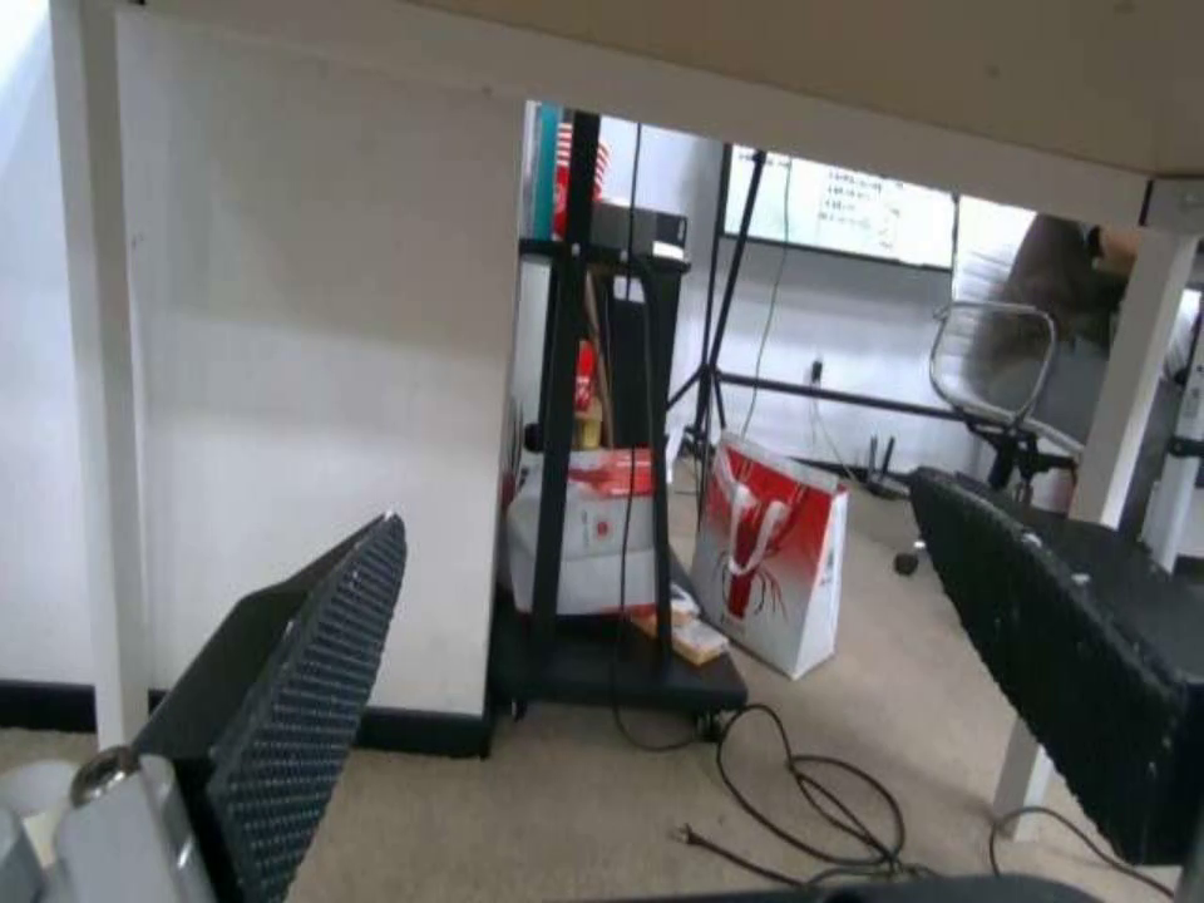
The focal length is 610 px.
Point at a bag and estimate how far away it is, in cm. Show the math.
Position in the image: (771, 531)
Opposite edges: (696, 543), (840, 570)
Size in the image = √((840 − 696)² + (570 − 543)²) = 147 px
Actual size ≈ 29.8 cm
Depth = focal length × actual size ÷ size in the image = 610 × 29.8 ÷ 147 = 123.7 cm
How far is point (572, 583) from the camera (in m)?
1.006
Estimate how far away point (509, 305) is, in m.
0.771
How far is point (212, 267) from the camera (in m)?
0.719
